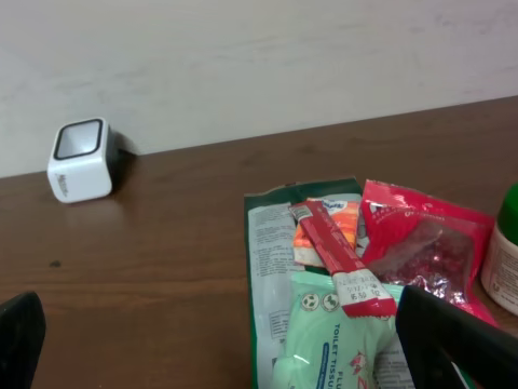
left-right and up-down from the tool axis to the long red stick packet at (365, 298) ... 92mm right and 77mm down
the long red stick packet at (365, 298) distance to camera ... 214mm
